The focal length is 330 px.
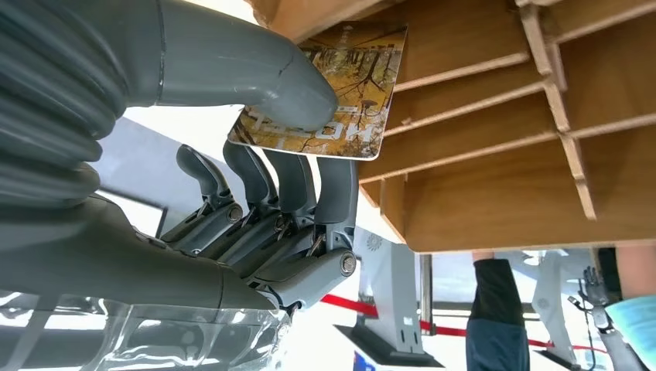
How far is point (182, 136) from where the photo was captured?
13.18 inches

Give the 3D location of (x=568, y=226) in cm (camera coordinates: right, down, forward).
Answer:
(11.4, 1.7, 15.6)

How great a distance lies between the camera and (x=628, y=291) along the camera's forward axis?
0.692 metres

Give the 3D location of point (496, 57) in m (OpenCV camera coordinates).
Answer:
(0.056, -0.044, 0.110)

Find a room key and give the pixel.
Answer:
[329,97]

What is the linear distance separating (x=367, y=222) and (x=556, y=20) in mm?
515

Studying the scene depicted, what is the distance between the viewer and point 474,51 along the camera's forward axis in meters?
0.117

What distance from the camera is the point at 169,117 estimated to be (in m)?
0.304

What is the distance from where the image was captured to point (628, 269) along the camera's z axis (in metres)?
0.697

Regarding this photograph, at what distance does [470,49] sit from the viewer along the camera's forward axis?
11.8cm

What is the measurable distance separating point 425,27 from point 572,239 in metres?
0.117

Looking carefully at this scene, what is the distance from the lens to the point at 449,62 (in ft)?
0.398

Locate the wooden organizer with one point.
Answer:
[496,117]

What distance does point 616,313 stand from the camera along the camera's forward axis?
0.690 metres
